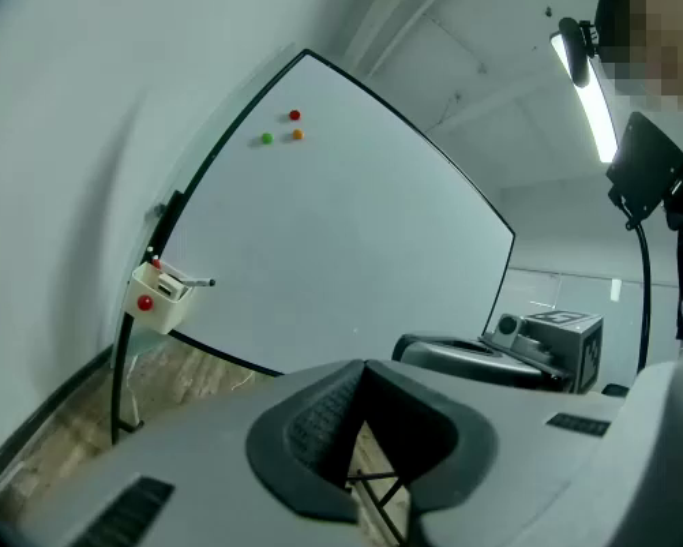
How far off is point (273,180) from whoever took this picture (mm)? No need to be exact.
461 mm
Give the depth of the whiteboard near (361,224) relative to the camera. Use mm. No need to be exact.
538 mm
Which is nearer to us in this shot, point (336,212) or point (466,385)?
point (466,385)
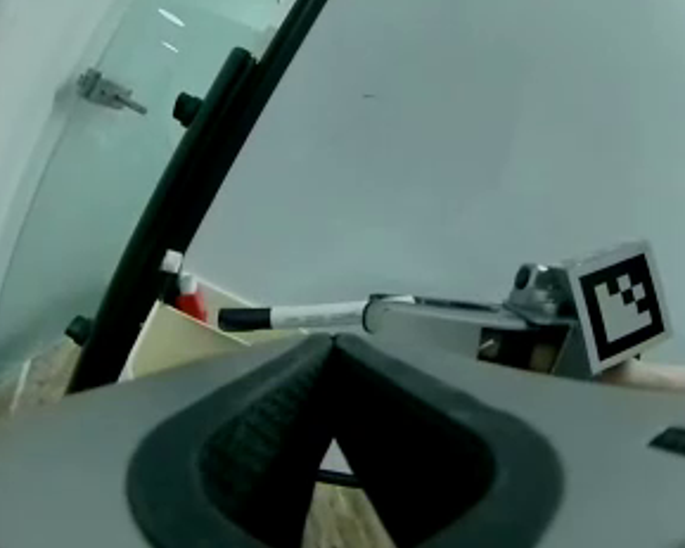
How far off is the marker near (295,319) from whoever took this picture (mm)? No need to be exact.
254 mm
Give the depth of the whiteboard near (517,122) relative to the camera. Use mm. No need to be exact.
294 mm
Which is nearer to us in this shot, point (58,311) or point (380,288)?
point (380,288)
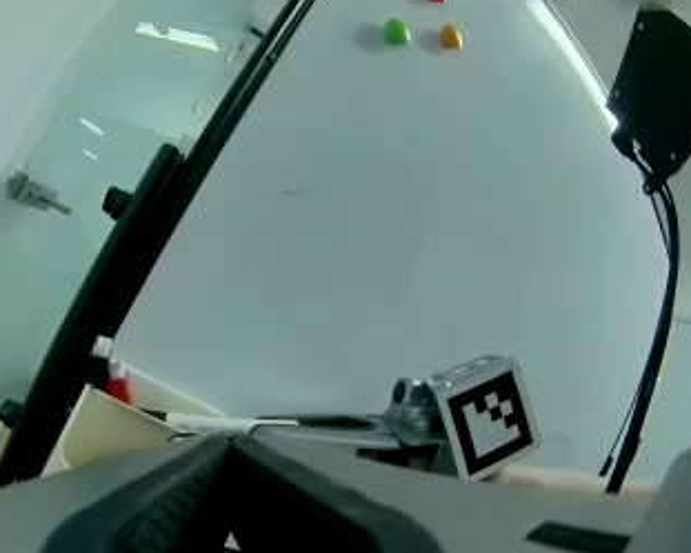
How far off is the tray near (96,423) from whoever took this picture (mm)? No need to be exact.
155 mm
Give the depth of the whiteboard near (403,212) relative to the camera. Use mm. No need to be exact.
322 mm
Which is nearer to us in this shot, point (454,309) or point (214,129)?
point (214,129)
